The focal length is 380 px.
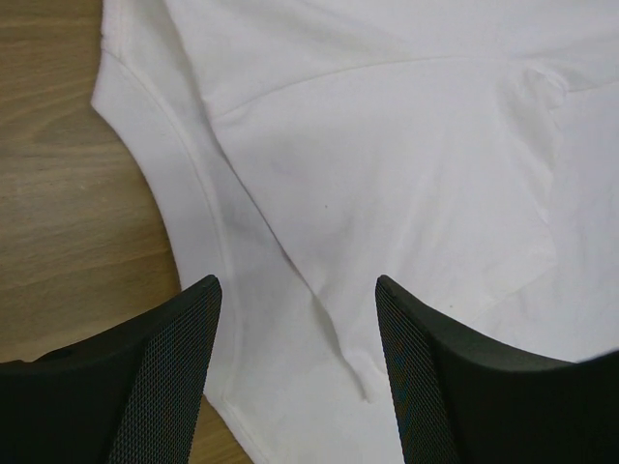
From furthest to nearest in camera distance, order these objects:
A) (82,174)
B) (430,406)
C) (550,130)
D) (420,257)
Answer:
(550,130) → (420,257) → (82,174) → (430,406)

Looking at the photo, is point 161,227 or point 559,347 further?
point 559,347

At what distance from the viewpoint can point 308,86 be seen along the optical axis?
0.697ft

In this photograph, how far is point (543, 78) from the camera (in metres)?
0.270

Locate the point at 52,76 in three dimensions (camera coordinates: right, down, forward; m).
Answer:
(-0.119, -0.074, 0.172)

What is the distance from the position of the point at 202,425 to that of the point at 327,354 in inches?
3.29

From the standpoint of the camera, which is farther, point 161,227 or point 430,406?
point 161,227

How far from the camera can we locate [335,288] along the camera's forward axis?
0.233 meters

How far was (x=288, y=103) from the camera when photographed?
21.0cm

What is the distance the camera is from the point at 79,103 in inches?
6.97

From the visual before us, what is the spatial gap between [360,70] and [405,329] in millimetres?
170

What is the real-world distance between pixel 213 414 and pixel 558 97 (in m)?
0.322

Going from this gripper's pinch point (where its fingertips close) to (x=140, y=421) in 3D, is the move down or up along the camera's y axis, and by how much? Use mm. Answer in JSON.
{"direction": "down", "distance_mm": 21}

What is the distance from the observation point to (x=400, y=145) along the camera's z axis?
0.235 meters

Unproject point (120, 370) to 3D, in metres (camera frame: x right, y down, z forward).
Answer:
(-0.037, 0.026, 0.073)

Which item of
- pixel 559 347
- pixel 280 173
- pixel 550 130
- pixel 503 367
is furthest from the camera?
pixel 559 347

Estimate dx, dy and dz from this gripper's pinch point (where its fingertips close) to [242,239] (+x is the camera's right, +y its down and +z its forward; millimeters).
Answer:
(-32, -17, 62)

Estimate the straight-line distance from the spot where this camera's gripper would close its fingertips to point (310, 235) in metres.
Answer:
0.077

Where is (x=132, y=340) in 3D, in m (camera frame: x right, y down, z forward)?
(-0.040, 0.023, 0.083)

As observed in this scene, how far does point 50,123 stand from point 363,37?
17.0 centimetres

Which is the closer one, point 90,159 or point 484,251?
point 90,159

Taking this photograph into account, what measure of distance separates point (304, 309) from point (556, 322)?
0.722 ft

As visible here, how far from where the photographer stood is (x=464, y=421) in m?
0.064

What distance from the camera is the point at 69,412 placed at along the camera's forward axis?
0.058 m

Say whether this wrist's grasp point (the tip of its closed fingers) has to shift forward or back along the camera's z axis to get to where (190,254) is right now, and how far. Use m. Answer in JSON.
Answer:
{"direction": "forward", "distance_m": 0.053}

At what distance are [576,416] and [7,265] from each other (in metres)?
0.218

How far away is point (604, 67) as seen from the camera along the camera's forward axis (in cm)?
29.1
